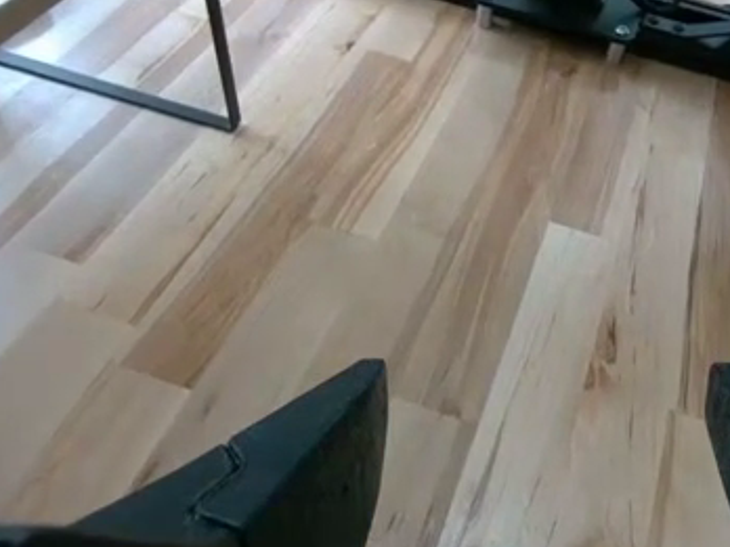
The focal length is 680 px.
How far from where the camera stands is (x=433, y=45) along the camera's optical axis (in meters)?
0.51

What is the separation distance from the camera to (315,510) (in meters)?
0.08

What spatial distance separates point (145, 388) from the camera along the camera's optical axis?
33.9 cm

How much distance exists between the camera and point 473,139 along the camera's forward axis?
448 millimetres

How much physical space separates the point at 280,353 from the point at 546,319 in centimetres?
14.0

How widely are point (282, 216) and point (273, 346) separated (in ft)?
0.29

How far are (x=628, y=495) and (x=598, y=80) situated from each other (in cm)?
32.0

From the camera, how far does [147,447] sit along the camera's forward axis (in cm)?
32.1

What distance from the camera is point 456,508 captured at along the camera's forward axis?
297 mm

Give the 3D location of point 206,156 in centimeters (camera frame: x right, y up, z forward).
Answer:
(-9.3, 7.1, 43.7)

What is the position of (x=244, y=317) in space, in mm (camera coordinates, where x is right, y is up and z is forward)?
(-60, -23, 364)

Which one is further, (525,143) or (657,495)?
(525,143)

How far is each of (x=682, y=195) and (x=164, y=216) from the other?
1.037 ft

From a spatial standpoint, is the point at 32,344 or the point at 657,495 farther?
the point at 32,344

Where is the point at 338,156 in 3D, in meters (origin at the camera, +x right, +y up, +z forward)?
(-0.015, 0.074, 0.438)

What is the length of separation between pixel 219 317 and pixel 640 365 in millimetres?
219

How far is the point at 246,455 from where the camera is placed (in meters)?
0.08

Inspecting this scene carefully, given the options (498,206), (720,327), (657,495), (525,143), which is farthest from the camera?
(525,143)

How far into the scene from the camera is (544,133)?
0.45 meters

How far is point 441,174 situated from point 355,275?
0.312ft

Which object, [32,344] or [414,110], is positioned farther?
[414,110]

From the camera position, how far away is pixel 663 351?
0.34 meters

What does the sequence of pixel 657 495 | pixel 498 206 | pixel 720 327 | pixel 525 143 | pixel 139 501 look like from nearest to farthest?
1. pixel 139 501
2. pixel 657 495
3. pixel 720 327
4. pixel 498 206
5. pixel 525 143
